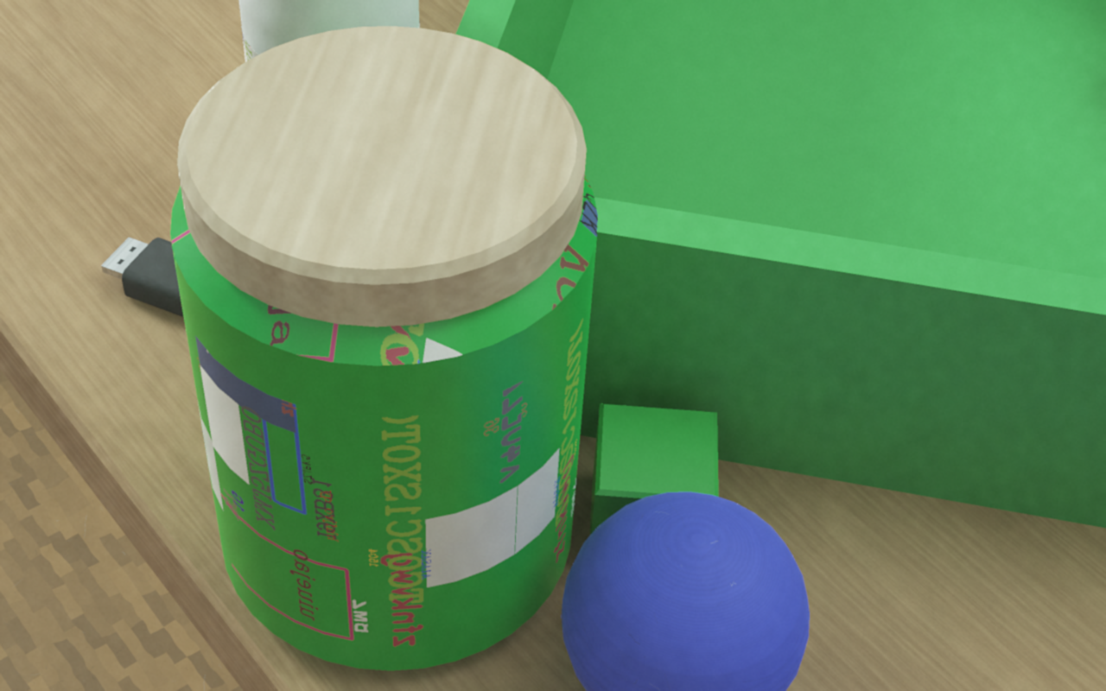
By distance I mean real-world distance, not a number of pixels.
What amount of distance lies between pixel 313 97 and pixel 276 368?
0.059m

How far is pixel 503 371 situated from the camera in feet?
1.061

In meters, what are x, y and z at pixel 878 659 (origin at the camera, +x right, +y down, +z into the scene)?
(0.080, 0.078, 0.401)

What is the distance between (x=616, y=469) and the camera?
0.400m

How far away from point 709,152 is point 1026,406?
163 mm

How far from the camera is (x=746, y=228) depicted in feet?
1.306

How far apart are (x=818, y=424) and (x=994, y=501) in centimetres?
5.3

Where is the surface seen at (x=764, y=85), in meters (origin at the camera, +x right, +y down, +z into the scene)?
(0.073, -0.090, 0.561)

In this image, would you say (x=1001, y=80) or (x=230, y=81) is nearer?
(x=230, y=81)

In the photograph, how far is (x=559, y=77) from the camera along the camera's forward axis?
0.559 metres

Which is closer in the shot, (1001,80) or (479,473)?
(479,473)

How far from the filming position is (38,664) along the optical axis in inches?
44.95

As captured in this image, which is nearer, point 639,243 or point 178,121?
point 639,243

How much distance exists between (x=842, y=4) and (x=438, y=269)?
34.2 cm

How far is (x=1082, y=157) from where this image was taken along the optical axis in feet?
1.774

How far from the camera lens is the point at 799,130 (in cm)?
54.4

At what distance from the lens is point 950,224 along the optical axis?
20.22 inches
